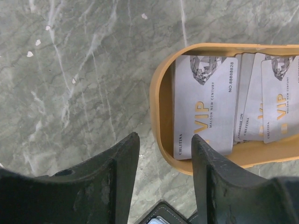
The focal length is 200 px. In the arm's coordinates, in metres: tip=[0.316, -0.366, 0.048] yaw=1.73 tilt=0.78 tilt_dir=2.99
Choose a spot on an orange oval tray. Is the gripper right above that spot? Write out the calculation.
Orange oval tray: pixel (155, 112)
Where the gripper would land: (158, 130)
Error right in the picture: about -0.007 m
Error up in the picture: about 0.019 m
Picture right, in the arm's axes = (cos(yaw), sin(yaw)) = (cos(1.73), sin(1.73)) = (-0.159, 0.987)
Picture up, in the arm's axes = (-sin(yaw), cos(yaw)) = (-0.987, -0.159)
Move = error right * picture right + error up * picture up = -0.007 * (-0.159, 0.987) + 0.019 * (-0.987, -0.159) = (-0.018, -0.010) m
Target = tip + move = (0.316, -0.366) + (-0.018, -0.010) = (0.298, -0.376) m
Length of the move = sqrt((-0.018)^2 + (-0.010)^2) = 0.021 m
Lined up (within 0.02 m)? 0.021 >= 0.02, so no
